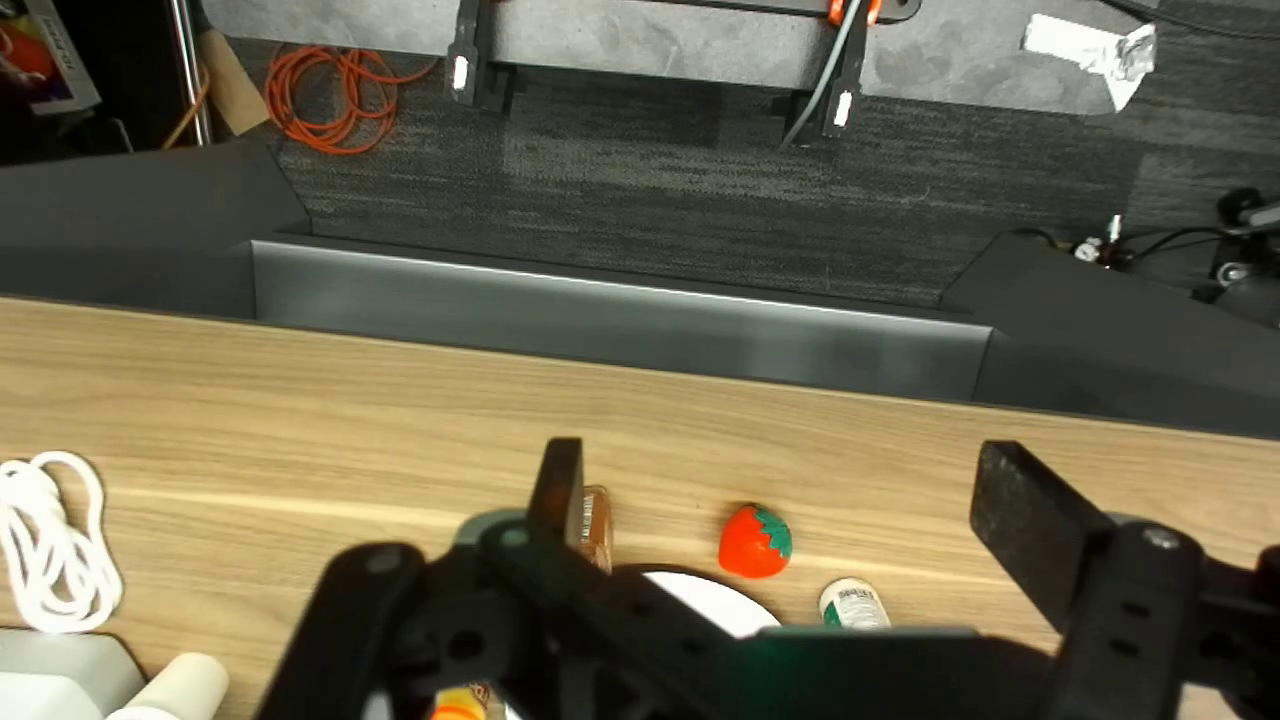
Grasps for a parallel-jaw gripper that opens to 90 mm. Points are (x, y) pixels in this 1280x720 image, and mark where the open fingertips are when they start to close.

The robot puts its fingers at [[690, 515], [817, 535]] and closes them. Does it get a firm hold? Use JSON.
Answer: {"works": true}

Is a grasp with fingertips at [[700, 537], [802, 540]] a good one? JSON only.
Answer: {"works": true}

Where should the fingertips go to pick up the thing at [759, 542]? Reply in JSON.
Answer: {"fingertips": [[701, 542], [801, 521]]}

